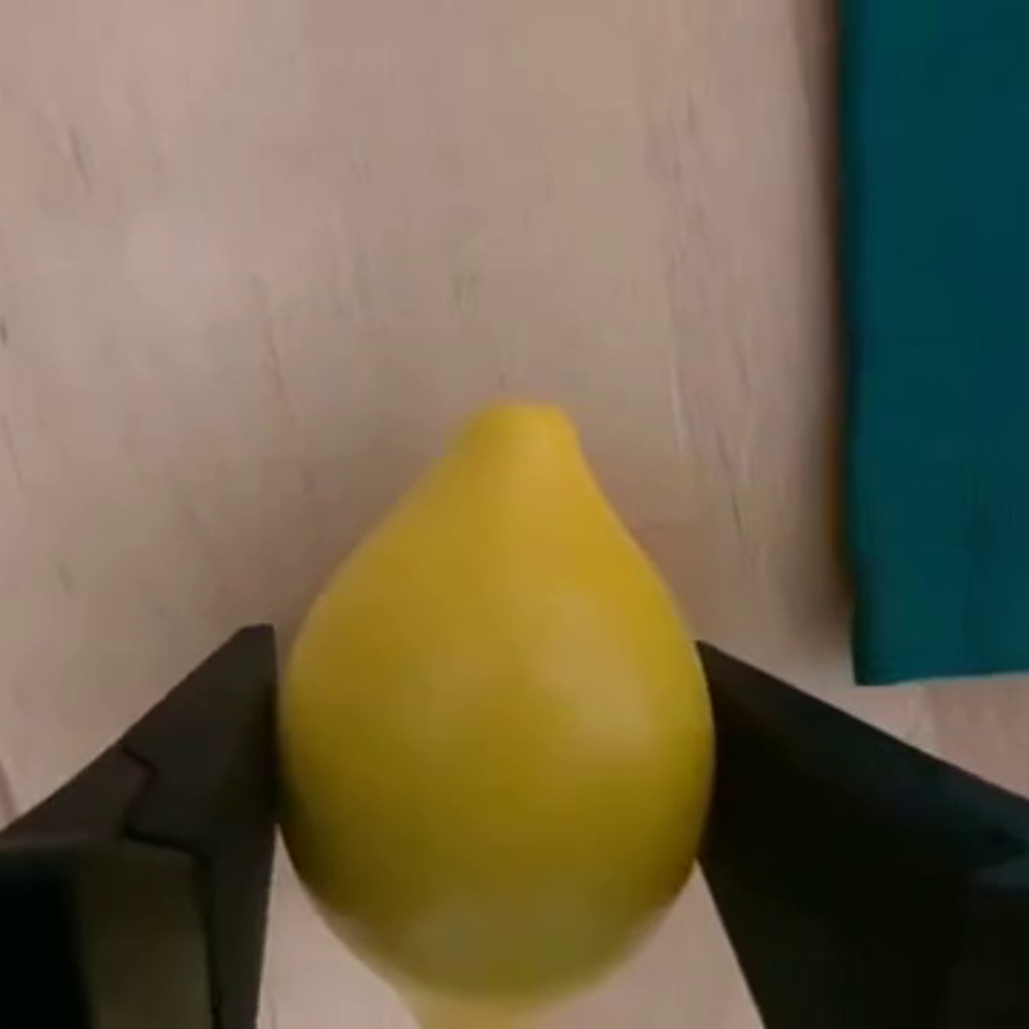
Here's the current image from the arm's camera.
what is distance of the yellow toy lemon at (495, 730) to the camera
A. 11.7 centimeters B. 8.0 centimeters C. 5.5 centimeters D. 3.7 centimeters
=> B
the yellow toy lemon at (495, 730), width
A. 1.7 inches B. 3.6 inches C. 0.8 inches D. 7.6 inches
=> A
